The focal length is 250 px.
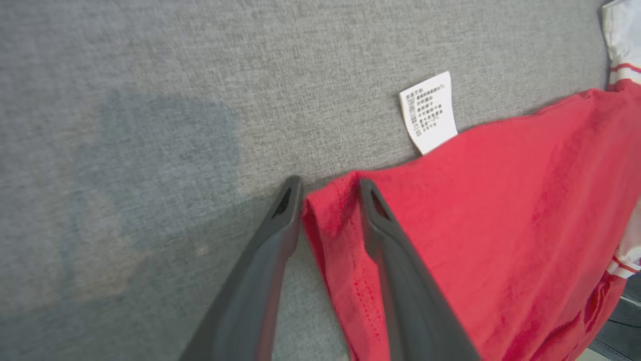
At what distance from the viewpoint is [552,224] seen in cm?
16.0

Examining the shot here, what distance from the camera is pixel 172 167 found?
76 mm

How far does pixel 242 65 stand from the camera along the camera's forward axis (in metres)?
0.080

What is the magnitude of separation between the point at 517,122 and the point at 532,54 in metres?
0.044

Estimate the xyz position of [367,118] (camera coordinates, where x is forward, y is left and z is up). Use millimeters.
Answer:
(101, -20, 22)

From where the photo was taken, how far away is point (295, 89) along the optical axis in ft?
0.289

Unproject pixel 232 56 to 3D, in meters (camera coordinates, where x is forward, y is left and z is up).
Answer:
(0.079, 0.028, 0.038)

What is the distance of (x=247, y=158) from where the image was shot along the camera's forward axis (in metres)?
0.084

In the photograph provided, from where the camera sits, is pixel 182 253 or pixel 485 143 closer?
pixel 182 253

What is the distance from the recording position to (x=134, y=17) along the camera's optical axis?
6.8 cm

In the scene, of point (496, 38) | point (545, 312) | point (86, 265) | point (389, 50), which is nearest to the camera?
point (86, 265)

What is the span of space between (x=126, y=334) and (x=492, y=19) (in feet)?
0.687

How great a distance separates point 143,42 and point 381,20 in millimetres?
86

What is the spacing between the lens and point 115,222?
0.072m

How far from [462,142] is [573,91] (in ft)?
0.401

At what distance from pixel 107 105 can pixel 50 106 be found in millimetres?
14

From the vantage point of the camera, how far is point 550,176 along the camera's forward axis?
0.158 m

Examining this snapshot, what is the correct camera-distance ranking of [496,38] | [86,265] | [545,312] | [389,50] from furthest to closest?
[545,312] → [496,38] → [389,50] → [86,265]

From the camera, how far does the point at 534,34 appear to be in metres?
0.139

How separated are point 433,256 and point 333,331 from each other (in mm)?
62

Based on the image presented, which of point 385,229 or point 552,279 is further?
point 552,279

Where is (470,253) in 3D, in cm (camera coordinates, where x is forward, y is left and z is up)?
(13.6, -8.6, -4.6)

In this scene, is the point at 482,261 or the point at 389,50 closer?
the point at 389,50
